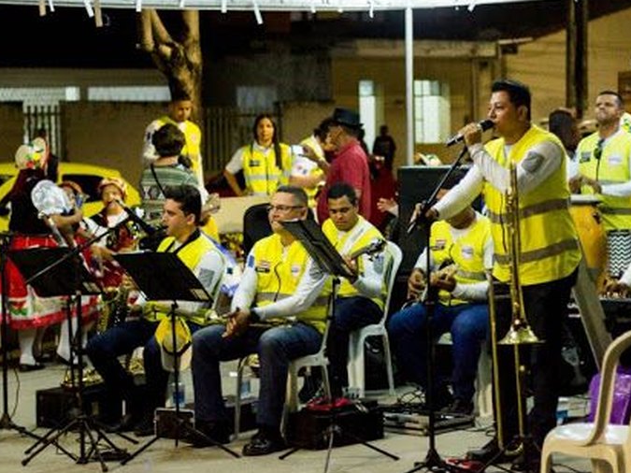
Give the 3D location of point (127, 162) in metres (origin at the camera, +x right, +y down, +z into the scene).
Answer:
(-2.74, -1.08, 22.80)

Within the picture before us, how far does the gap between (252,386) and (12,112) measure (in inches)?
483

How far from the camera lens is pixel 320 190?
12.7m

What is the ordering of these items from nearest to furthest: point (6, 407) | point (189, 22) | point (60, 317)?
point (6, 407)
point (60, 317)
point (189, 22)

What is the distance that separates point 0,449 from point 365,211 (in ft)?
12.6

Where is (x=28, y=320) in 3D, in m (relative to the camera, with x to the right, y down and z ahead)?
(-2.21, 0.64, 12.05)

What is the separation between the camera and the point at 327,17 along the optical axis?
83.6 feet

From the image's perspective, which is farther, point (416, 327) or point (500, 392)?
point (416, 327)

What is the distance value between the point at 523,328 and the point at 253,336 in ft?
7.26

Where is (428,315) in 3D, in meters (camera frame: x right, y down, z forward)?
(0.56, 0.39, 7.70)

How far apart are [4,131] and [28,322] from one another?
33.8ft

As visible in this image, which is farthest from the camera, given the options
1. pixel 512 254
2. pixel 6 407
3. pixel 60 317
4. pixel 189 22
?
pixel 189 22

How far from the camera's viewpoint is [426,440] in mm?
8914

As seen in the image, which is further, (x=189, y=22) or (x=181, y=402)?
(x=189, y=22)

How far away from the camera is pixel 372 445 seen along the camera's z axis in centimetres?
866

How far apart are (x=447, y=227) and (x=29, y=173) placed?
3.75 meters

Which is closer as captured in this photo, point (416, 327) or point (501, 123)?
point (501, 123)

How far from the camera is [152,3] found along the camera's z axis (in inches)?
447

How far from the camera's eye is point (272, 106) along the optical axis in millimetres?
24105

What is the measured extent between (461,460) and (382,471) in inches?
21.2

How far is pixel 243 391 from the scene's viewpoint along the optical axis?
10.2m

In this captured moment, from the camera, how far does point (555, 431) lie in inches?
265

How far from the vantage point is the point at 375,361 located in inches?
416
